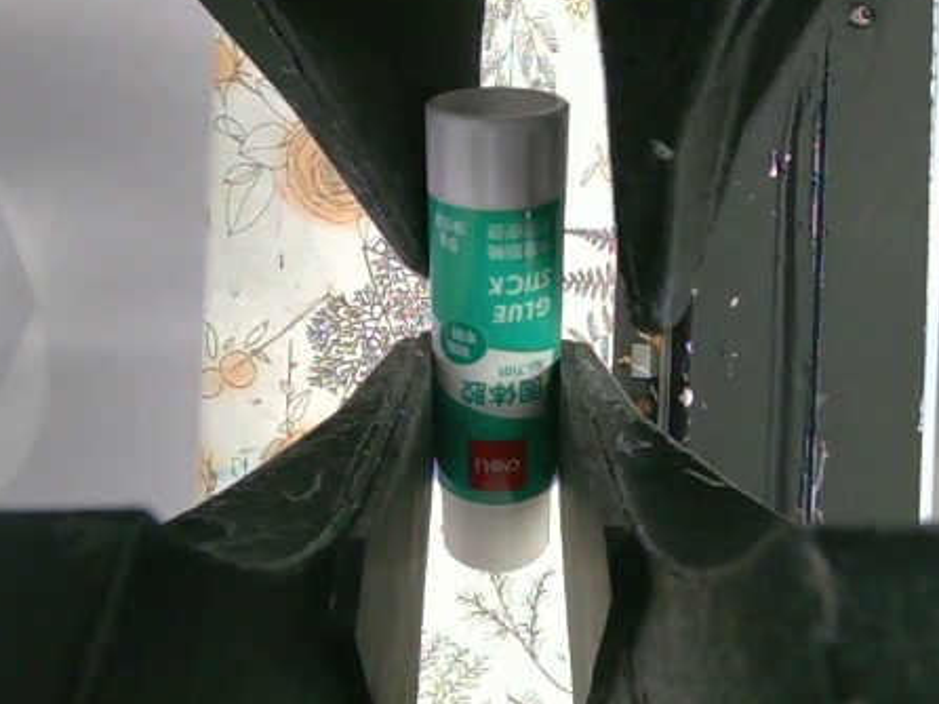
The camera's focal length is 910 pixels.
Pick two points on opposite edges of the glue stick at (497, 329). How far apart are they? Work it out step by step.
True span ≈ 1.8 cm
Endpoints: (434, 329), (558, 329)
Apparent span = 558 - 434 = 124 px
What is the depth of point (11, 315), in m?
0.281
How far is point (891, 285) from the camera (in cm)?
39.4
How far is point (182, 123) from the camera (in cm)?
29.8
